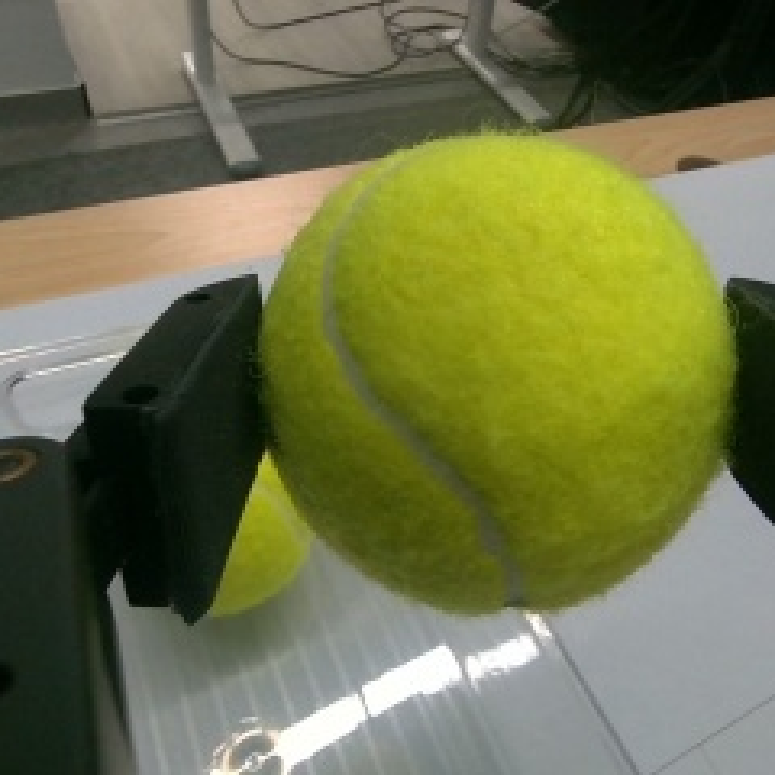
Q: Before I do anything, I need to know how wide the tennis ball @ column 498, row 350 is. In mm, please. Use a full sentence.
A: To fit around the tennis ball @ column 498, row 350, the fingers should spread 65mm.
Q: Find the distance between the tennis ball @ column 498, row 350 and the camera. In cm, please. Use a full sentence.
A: In camera coordinates, the tennis ball @ column 498, row 350 has a depth of 8.3cm.
